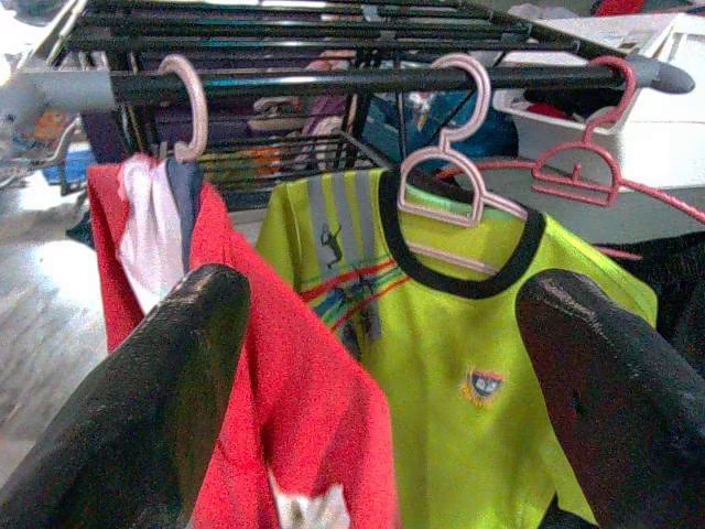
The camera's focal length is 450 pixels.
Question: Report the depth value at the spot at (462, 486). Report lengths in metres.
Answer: 0.496

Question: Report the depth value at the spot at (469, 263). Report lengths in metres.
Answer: 0.403

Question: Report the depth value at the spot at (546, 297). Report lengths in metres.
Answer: 0.093

